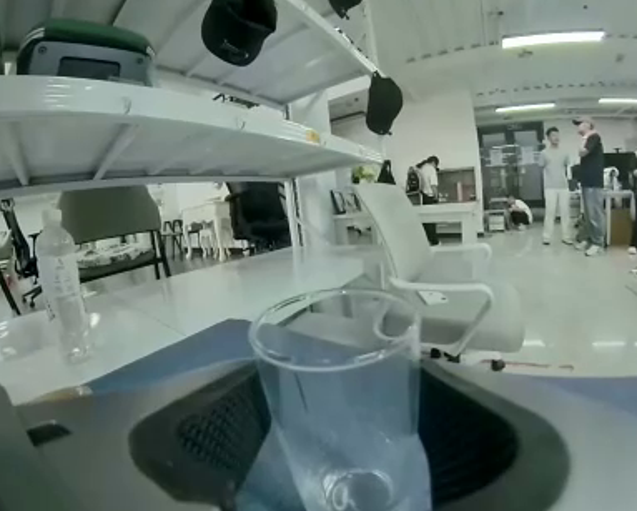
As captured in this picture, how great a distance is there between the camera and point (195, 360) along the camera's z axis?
0.302 m

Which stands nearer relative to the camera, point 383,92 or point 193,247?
point 383,92

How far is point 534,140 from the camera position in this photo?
3.641 m

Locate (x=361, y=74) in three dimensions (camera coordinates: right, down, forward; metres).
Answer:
(0.189, -0.859, 1.021)

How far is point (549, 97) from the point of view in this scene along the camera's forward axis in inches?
124.31

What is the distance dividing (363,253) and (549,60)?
455.7 centimetres

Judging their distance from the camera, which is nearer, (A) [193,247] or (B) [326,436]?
(B) [326,436]

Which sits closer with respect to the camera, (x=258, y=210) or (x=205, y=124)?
(x=205, y=124)

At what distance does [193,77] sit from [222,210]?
2.423 meters

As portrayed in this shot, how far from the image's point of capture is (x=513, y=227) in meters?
4.143

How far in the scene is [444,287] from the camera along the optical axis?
650mm

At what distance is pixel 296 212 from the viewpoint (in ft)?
5.070

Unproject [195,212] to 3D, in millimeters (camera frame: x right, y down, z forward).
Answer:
(-1796, -612, 3500)

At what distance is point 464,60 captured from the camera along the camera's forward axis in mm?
2704

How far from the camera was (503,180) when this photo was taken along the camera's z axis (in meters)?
4.056

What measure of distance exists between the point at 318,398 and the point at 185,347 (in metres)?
0.345
